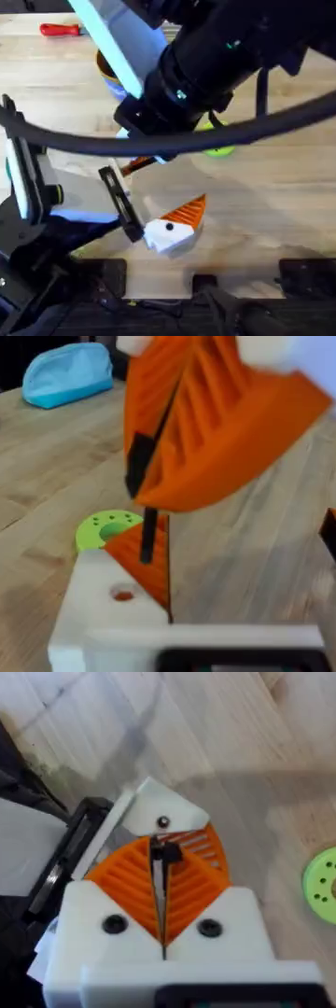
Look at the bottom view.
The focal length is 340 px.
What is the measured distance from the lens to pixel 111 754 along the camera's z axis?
0.41 metres

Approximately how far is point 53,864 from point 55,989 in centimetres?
12.8

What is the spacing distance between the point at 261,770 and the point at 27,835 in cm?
27.5

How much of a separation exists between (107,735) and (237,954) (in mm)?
340

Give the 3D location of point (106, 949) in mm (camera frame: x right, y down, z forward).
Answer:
(-22, 39, 120)

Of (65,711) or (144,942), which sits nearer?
(144,942)

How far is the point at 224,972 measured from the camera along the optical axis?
0.342 feet

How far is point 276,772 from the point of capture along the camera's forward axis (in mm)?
385

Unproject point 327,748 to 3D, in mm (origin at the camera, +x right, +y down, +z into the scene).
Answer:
(172, -100, 374)

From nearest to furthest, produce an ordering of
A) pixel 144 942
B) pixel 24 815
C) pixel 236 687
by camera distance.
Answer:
pixel 144 942 < pixel 24 815 < pixel 236 687

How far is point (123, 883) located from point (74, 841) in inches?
2.90

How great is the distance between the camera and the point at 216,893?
0.16m

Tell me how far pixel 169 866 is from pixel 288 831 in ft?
0.85

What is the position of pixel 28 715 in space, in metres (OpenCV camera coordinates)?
(-0.172, -0.154, 0.412)

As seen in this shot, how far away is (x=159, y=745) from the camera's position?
397 mm

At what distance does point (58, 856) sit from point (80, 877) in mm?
20

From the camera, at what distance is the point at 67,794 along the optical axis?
42.2 cm

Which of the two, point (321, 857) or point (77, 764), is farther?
point (77, 764)

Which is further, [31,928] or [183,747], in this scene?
[183,747]

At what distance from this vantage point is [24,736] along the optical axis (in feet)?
1.37

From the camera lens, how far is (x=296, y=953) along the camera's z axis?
0.42 meters

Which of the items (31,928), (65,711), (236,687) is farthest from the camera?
(65,711)

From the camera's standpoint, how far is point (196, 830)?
0.24m
